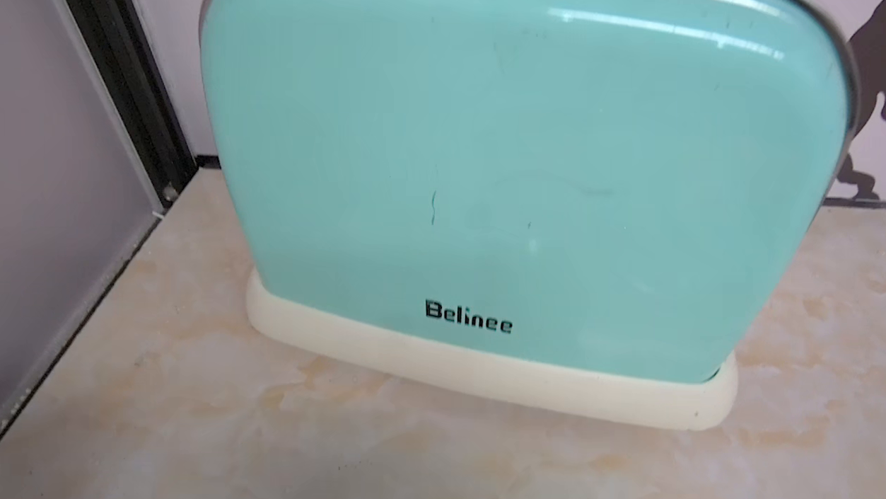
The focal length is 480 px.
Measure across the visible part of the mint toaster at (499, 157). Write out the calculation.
Actual span ≈ 22.8 cm
Edge pixels: (208, 106), (814, 214)
Span in the image = √((814 - 208)² + (214 - 106)²) = 616 px
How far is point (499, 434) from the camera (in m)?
0.254
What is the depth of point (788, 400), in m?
0.277
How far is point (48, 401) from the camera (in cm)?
25.4
